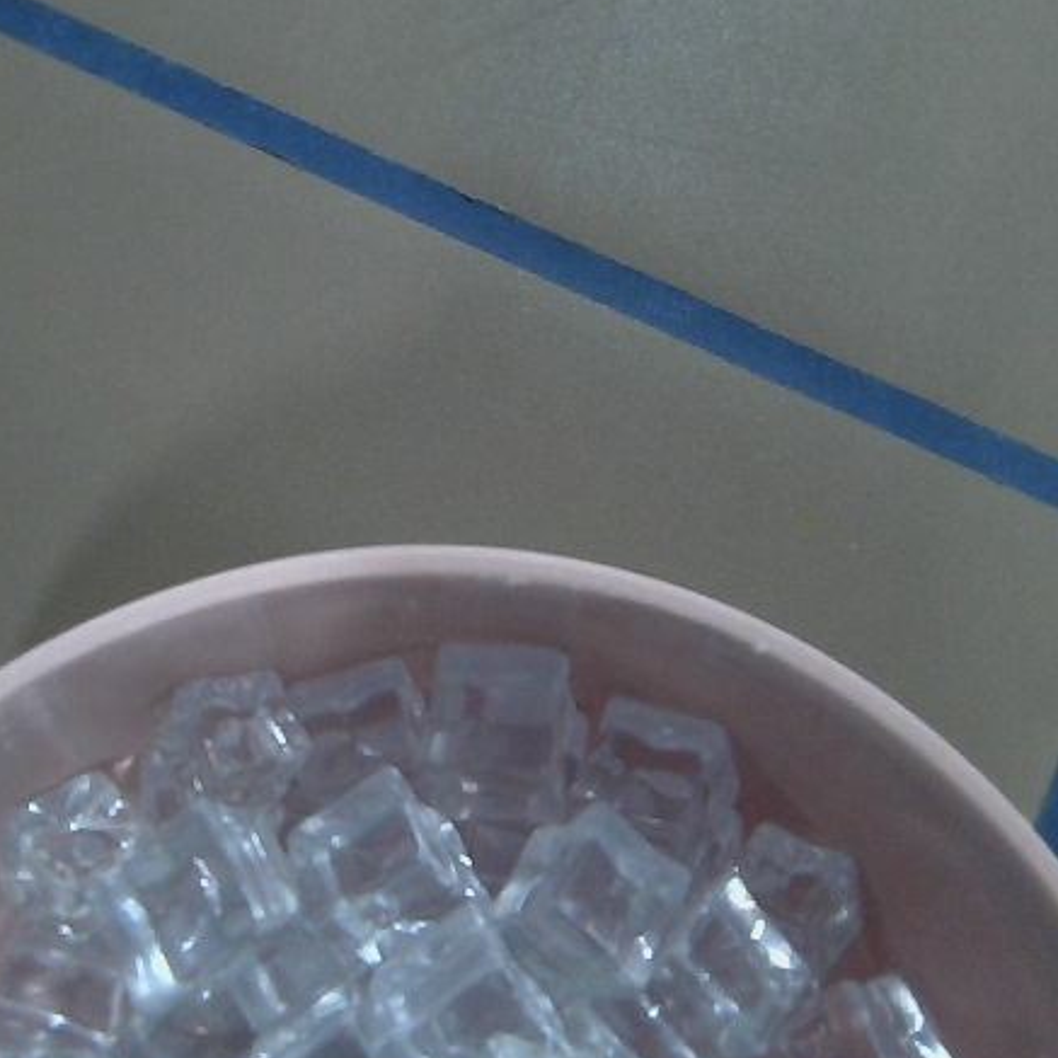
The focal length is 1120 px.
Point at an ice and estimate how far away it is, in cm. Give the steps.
Position in the image: (797, 880)
Edge pixels: (756, 828), (853, 936)
Span in the image = sqrt((853 - 756)^2 + (936 - 828)^2) = 145 px
True span: about 2.4 cm
Depth = focal length * true span / span in the image = 1120 * 2.4 / 145 = 18.5 cm
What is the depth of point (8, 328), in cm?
24.1
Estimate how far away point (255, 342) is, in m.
0.242
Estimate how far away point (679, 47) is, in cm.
25.1
